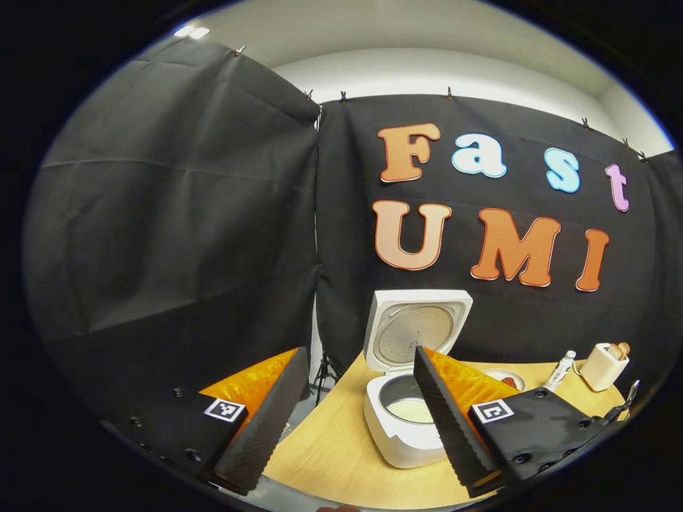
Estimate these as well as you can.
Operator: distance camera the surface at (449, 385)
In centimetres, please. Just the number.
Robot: 8.9
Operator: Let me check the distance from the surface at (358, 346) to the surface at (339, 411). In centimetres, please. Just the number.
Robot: 74.5
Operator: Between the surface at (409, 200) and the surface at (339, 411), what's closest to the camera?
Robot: surface at (339, 411)
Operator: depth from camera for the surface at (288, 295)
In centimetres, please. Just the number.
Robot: 101.6
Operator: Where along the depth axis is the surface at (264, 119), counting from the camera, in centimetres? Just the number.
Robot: 76.1
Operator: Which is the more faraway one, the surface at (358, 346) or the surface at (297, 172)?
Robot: surface at (358, 346)
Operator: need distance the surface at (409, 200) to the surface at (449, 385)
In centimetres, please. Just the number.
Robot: 96.9
